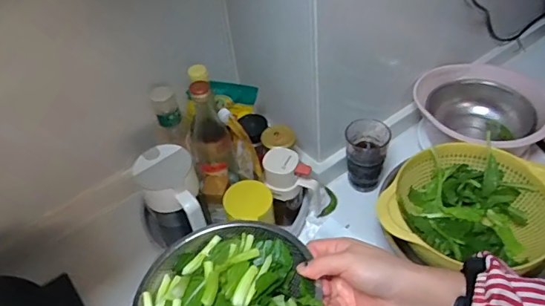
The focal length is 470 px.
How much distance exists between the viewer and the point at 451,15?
97.2cm

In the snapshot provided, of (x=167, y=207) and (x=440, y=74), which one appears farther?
(x=440, y=74)

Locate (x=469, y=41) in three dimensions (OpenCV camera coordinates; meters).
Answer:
(0.437, -0.246, 1.033)

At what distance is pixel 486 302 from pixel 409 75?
0.707 metres

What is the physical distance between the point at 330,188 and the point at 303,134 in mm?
109

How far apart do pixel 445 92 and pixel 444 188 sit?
23.1cm

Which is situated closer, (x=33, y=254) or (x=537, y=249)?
(x=537, y=249)

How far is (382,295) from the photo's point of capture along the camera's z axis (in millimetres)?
433

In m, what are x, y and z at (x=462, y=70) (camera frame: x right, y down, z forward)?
(0.362, -0.158, 0.890)

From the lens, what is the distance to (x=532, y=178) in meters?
0.720

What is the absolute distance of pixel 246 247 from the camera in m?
0.493

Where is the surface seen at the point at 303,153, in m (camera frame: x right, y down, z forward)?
(0.056, 0.001, 0.848)

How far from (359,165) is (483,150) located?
0.202 metres

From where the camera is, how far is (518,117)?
856 mm

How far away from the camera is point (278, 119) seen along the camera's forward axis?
0.891 m

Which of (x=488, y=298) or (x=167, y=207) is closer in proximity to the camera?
(x=488, y=298)

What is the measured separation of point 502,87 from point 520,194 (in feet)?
0.816

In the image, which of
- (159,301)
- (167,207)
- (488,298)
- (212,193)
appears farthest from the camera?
(212,193)

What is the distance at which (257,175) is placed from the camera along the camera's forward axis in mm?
723

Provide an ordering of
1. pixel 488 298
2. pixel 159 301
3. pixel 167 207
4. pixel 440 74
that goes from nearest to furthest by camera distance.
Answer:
pixel 488 298, pixel 159 301, pixel 167 207, pixel 440 74

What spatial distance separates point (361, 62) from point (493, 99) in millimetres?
265

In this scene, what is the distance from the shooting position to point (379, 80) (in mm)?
1012

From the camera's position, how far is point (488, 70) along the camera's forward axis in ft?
2.897
